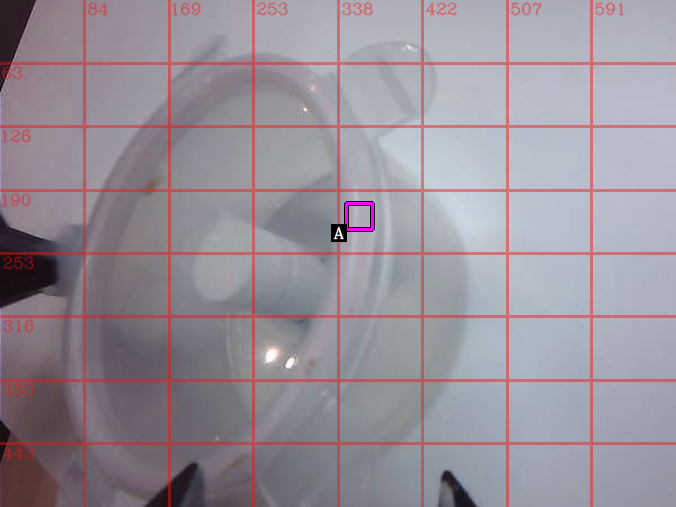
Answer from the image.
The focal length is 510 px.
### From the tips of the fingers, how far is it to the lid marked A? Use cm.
6.7

